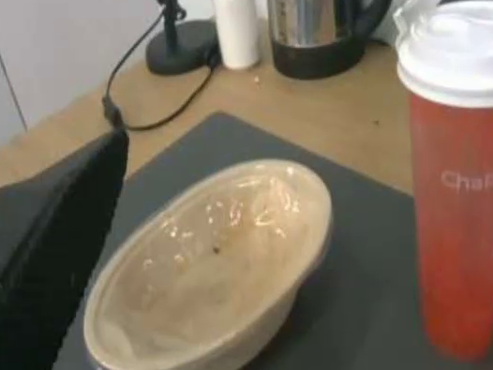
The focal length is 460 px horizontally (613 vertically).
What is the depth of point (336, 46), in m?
0.697
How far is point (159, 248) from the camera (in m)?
0.396
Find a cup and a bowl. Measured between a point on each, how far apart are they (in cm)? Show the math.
Cup: pixel (470, 221), depth ≈ 29.1 cm
Bowl: pixel (212, 267), depth ≈ 41.6 cm
Difference in the image plane ≈ 19.0 cm
Depth difference = 41.6 − 29.1 = 12.5 cm
Straight-line distance = √(difference in the image plane² + depth difference²) = √(19.0² + 12.5²) = 22.7 cm
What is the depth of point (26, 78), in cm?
113.8
